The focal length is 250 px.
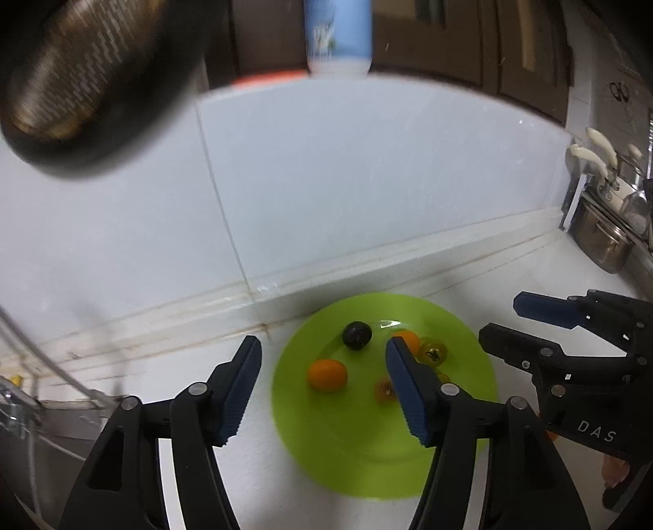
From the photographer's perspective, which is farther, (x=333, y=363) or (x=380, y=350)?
(x=380, y=350)

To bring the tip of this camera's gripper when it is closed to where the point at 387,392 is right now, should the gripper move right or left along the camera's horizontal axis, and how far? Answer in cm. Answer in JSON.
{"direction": "right", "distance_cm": 5.5}

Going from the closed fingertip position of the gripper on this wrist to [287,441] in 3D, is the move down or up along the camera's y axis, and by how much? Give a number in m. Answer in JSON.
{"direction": "down", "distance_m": 0.101}

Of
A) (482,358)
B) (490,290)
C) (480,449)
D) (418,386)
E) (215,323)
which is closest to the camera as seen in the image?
(418,386)

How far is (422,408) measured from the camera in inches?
2.77

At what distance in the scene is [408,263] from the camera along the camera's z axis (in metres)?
0.30

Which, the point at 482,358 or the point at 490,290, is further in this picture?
the point at 490,290

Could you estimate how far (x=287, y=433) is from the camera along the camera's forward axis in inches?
7.05

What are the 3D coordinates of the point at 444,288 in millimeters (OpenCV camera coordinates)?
(162, 16, 310)

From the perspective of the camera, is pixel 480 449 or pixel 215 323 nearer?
pixel 480 449

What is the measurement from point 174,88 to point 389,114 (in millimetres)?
173

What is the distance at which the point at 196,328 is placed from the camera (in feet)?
0.84

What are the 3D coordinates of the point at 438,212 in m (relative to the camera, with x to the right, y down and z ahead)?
(0.139, -0.079, 0.277)

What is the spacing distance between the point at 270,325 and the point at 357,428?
5.97 inches

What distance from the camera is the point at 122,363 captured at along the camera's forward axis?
24.3 cm

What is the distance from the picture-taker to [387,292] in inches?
12.27

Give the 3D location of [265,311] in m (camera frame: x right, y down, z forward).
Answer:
(-0.064, 0.038, 0.272)

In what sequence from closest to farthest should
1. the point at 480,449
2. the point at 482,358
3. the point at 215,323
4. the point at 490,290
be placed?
the point at 480,449, the point at 482,358, the point at 215,323, the point at 490,290

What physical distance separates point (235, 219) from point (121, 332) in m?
0.21

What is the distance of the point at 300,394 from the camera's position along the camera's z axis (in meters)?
0.21

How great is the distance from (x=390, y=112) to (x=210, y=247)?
0.670 feet

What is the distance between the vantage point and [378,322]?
26.8 centimetres

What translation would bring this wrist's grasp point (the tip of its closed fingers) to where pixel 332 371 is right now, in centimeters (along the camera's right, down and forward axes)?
(0.7, 4.9, 8.0)

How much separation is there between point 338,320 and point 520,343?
19.1 centimetres

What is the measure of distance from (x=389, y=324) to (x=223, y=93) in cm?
26.8

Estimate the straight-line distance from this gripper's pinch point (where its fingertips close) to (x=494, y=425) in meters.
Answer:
0.09

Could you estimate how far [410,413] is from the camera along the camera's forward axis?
0.256 feet
